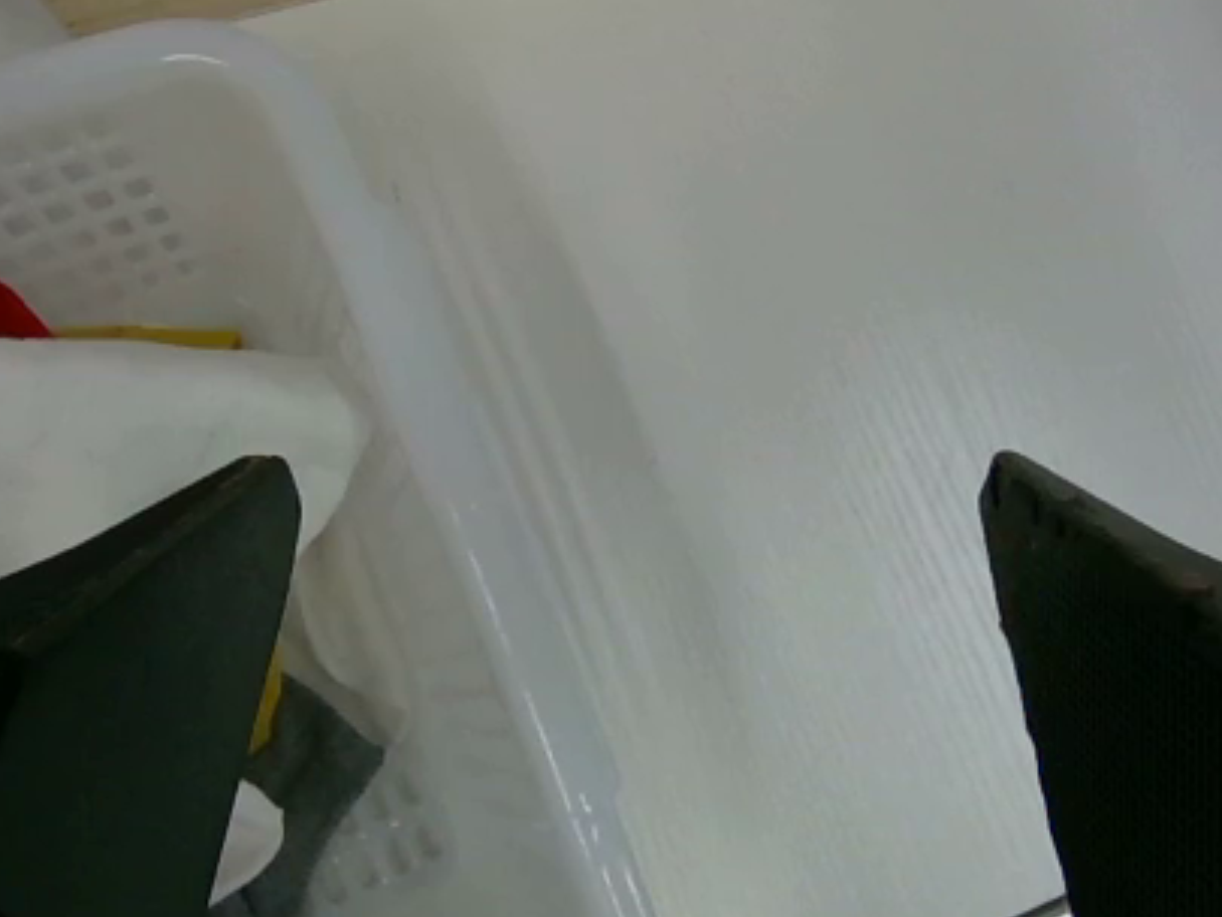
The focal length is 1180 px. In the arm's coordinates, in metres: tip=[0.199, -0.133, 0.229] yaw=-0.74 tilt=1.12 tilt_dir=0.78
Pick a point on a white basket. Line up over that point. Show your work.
White basket: pixel (152, 173)
Going straight down, the gripper lands at: (559, 568)
Offset right in the picture ≈ -0.110 m
Offset up in the picture ≈ 0.096 m
Picture right, in the arm's axes = (cos(yaw), sin(yaw)) = (cos(-0.74), sin(-0.74)) = (0.738, -0.674)
Picture up, in the arm's axes = (-sin(yaw), cos(yaw)) = (0.674, 0.738)
Move = offset right · picture right + offset up · picture up = -0.110 · (0.738, -0.674) + 0.096 · (0.674, 0.738) = (-0.016, 0.145) m
Goal = tip + move = (0.199, -0.133) + (-0.016, 0.145) = (0.183, 0.012) m
Length of the move = √((-0.016)² + 0.145²) = 0.146 m
Lined up before moving (within 0.02 m)? 0.146 ≥ 0.02, so no
